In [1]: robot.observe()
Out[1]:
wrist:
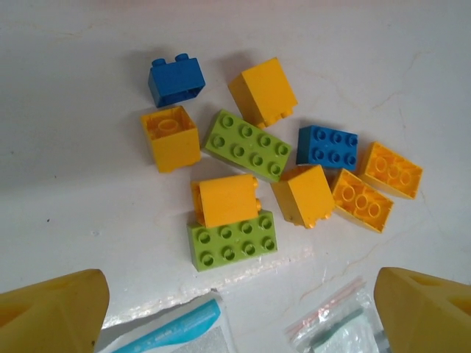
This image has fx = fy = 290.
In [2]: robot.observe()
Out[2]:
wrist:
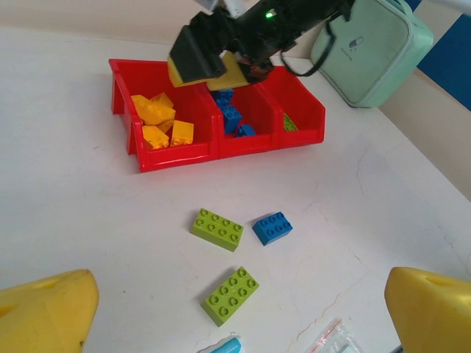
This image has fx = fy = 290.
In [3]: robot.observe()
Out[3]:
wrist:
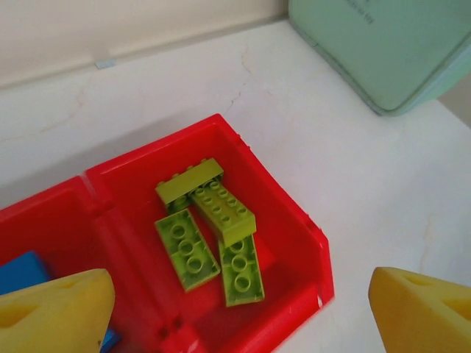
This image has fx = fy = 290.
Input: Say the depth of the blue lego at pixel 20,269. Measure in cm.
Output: 18.0 centimetres
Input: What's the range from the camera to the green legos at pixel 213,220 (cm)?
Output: 24.1 centimetres
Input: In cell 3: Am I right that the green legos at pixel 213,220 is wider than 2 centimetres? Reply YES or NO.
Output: YES
